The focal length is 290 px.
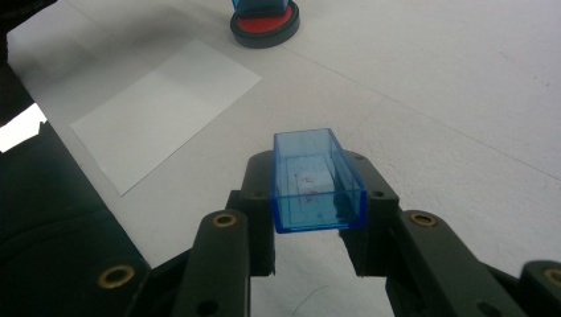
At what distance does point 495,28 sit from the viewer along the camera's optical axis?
0.24 m

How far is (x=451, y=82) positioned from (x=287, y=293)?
19.0 centimetres

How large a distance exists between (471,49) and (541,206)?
0.13 meters

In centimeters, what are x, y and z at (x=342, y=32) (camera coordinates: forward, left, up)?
(26.6, -5.8, 11.7)

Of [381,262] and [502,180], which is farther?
[502,180]

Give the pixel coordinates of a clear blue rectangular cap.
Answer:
(318, 181)

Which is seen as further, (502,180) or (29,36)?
(29,36)

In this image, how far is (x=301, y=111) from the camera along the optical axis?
0.22 metres

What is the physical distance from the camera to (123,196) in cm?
21.1

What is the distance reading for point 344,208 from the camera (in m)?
0.07

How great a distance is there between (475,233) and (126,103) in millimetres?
288

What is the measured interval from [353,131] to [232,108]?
0.10 m

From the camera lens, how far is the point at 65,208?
0.21m

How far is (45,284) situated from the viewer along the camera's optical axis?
174 millimetres

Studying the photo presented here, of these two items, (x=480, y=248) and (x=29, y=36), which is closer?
(x=480, y=248)

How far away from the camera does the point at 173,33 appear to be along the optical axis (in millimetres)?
312

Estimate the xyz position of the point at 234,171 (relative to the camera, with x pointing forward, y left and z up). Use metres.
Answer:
(0.206, 0.032, -0.009)

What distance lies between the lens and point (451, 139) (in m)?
0.19
